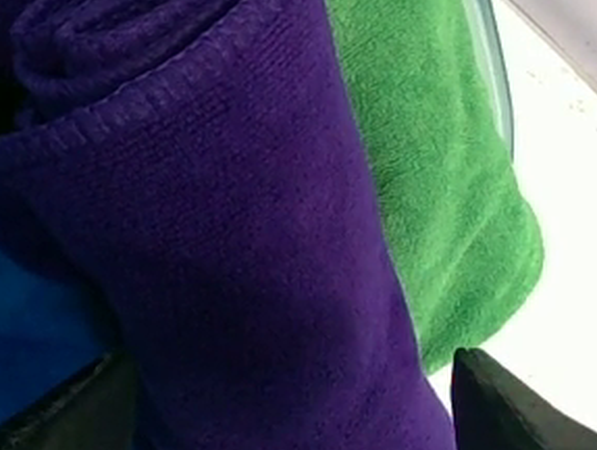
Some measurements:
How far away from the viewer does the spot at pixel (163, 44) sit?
12.2cm.

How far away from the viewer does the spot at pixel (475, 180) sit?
23.1cm.

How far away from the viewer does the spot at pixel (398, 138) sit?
20.9cm.

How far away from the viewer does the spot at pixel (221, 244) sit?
13.8cm.

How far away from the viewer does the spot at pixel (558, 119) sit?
43.6cm.

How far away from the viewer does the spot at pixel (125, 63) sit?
12.1cm.

